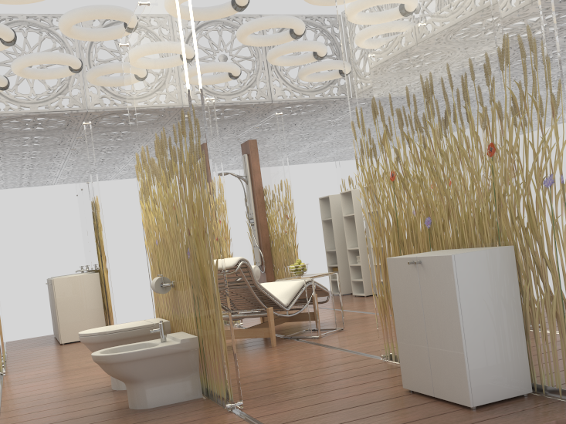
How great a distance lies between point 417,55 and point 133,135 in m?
2.39

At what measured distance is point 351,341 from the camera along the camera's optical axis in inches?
221

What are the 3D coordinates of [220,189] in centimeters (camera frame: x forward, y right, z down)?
(773, -71, -26)

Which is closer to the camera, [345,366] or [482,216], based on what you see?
[482,216]

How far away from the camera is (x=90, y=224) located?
27.8ft

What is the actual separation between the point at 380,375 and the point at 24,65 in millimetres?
4985

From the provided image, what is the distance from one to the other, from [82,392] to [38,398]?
304 millimetres

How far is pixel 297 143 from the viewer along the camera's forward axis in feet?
45.0

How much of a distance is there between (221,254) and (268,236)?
611 centimetres

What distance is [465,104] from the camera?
11.6 feet

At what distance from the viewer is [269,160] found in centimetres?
954

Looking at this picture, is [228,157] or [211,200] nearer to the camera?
[211,200]

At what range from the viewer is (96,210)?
8186 millimetres

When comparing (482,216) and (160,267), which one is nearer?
(482,216)

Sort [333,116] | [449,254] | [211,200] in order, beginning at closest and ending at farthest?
[449,254], [211,200], [333,116]

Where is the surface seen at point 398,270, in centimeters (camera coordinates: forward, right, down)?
(361, 61, 31)

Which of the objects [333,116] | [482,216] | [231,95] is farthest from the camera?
[333,116]

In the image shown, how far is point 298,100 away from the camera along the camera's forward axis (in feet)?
31.5

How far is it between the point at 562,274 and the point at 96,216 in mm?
6151

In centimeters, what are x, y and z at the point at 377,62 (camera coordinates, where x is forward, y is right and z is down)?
(429, 59, -92)

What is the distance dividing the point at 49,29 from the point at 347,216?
14.8ft

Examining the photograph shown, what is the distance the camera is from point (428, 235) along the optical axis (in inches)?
156

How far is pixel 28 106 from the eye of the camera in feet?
27.1
